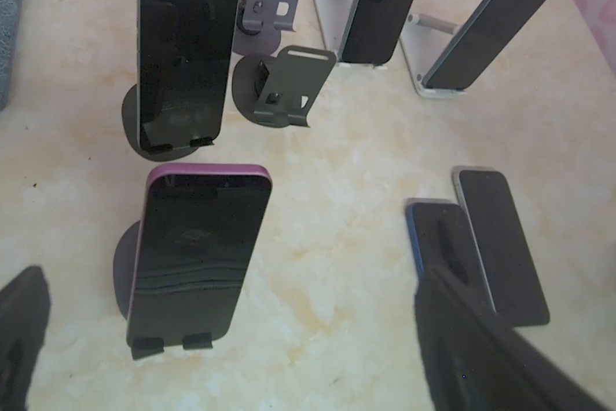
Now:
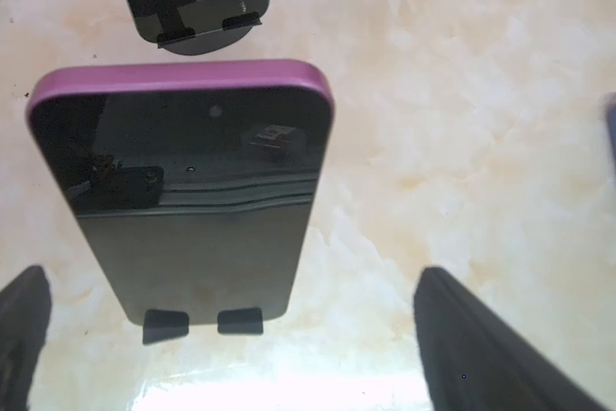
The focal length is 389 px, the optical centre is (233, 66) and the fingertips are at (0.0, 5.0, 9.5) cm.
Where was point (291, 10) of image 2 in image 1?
[226, 135]
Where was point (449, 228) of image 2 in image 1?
[322, 284]
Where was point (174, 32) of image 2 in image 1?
[161, 146]
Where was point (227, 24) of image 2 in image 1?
[192, 143]
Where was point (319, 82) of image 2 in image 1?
[268, 176]
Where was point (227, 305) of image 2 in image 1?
[189, 332]
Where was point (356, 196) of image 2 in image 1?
[266, 263]
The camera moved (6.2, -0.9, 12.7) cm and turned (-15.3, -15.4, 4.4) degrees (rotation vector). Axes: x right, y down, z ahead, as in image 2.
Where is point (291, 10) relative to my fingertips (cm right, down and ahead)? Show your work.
Same point in image 1: (226, 135)
Lens distortion: small
Without the rotation = (226, 135) rotated by (15.3, 15.4, -4.4) degrees = (334, 27)
Shift in x = 334 - 291 = 43 px
Pixels from centre = 334 - 233 = 101 px
Depth = (focal length × move right - pixels from centre × move ahead) / shift = (389 × 6.2 - 101 × 12.7) / 43 = (2411.8 - 1282.7) / 43 = 1129.1 / 43 = 26.3 cm
Right of the camera ≈ 4.0 cm
Down from the camera ≈ -3.5 cm
Offset = (right, down, depth) - fingertips = (4.0, -3.5, 26.3) - (0.0, 5.0, 9.5) = (4.0, -8.5, 16.8) cm
Would the fingertips close on that exact spot? no
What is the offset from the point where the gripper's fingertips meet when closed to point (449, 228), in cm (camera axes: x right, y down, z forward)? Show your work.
Same point in image 1: (322, 284)
Lens distortion: small, but non-square pixels can throw off triangulation
Depth ≈ 22.8 cm
Right of the camera ≈ 12.7 cm
Down from the camera ≈ 8.9 cm
Offset = (right, down, depth) - fingertips = (12.7, 8.9, 22.8) - (0.0, 5.0, 9.5) = (12.7, 3.9, 13.3) cm
Would the fingertips close on that exact spot? no
